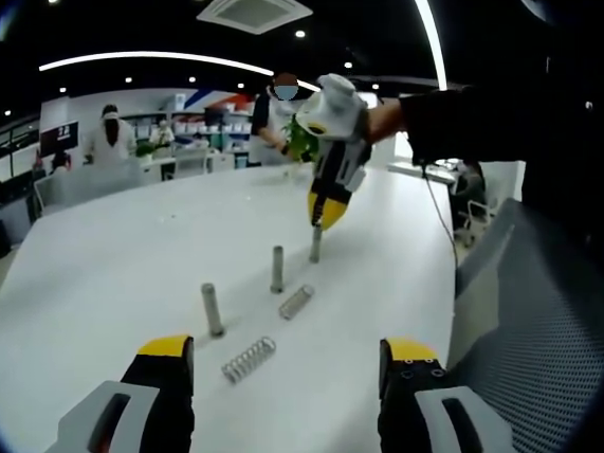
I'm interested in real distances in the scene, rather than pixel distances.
Straight-line distance, pixel (167, 251) to pixel (369, 194): 750 mm.
Straight-line distance, pixel (371, 95) to pixel (390, 344): 5652 mm.
Straight-line distance, pixel (124, 113) to pixel (262, 170): 4455 mm.
The distance from the camera to pixel (124, 113) is 3142 mm.
From the lens, pixel (369, 194) is about 866 mm away.
The picture puts pixel (262, 170) at a depth of 1268 mm.
Seen from the camera, pixel (371, 95) lies at a depth of 4487 mm.
